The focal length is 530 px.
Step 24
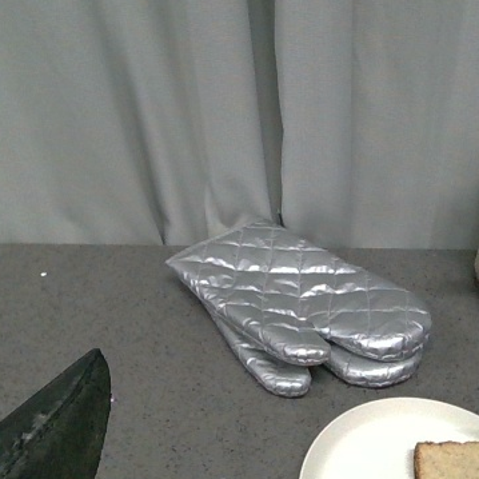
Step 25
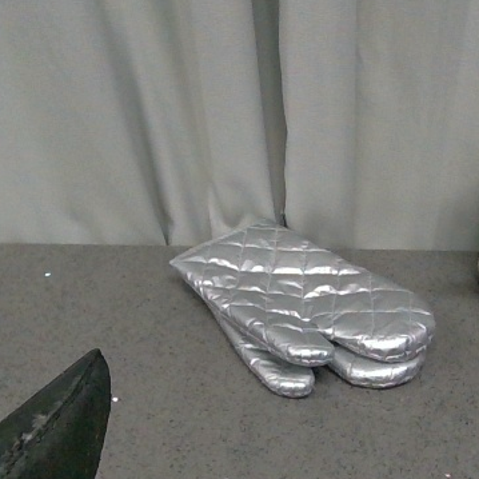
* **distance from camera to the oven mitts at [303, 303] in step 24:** 21.4 inches.
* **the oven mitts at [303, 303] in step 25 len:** 11.1 inches.
